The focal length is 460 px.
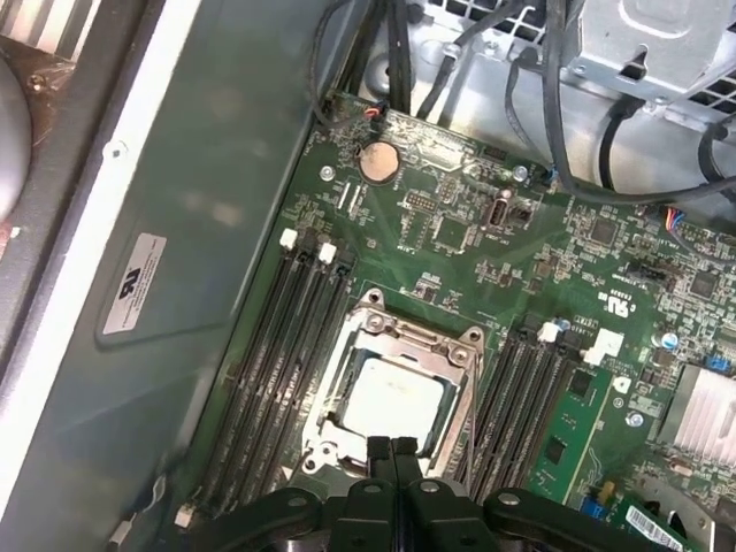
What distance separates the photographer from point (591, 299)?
0.236 meters

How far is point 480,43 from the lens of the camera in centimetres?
25.1

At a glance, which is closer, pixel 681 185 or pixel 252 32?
pixel 252 32

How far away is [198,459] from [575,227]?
0.232m

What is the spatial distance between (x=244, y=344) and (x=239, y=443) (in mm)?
52

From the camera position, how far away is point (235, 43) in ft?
0.437

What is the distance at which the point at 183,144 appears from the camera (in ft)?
0.418

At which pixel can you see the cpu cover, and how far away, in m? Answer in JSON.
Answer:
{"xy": [397, 332], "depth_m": 0.234}

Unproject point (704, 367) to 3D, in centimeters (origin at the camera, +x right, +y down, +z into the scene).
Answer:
(17.3, 4.4, 23.0)

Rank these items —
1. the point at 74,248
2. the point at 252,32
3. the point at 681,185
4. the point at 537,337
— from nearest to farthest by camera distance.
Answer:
the point at 74,248, the point at 252,32, the point at 537,337, the point at 681,185

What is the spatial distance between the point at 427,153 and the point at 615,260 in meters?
0.113

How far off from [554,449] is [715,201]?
0.533 feet

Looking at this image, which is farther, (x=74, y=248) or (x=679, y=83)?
(x=679, y=83)

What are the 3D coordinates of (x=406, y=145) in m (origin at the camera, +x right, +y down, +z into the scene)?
(0.022, -0.071, 0.240)

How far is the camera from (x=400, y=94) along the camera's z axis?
249 mm

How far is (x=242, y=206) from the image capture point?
192mm

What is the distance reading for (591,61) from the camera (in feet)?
0.520

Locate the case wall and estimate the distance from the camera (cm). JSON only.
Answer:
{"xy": [173, 288], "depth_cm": 15.6}

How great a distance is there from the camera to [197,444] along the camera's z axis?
23.9cm
